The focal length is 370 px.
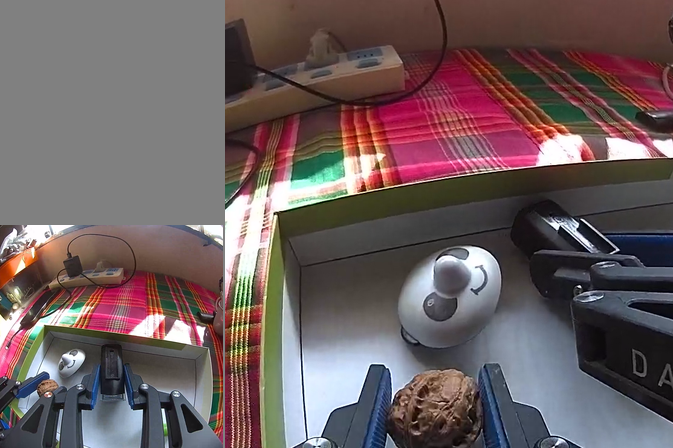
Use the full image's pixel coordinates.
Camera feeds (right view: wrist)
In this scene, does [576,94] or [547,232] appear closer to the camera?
[547,232]

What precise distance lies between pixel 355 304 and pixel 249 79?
26.1 cm

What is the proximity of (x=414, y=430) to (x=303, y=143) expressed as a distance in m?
0.219

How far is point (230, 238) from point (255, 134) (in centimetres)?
12.9

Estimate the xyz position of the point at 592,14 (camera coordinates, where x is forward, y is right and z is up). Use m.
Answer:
(0.413, 0.189, 0.285)

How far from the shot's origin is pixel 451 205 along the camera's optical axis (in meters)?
0.162

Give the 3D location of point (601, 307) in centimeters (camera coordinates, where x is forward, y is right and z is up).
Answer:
(7.6, 3.4, -1.7)

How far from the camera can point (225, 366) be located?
127 mm

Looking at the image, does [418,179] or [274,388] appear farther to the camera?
[418,179]

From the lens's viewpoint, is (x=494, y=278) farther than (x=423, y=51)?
No

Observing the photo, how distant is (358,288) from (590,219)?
0.395ft

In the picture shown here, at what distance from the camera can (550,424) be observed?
11.2cm

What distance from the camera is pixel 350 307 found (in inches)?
5.80

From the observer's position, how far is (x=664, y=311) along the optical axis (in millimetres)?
66

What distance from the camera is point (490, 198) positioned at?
0.539 ft

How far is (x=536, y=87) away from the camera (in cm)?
32.7

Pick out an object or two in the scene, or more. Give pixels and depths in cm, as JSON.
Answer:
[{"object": "walnut", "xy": [437, 417], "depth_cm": 9.1}, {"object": "white box", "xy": [554, 178], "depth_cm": 16.6}]

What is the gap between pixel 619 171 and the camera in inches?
6.77
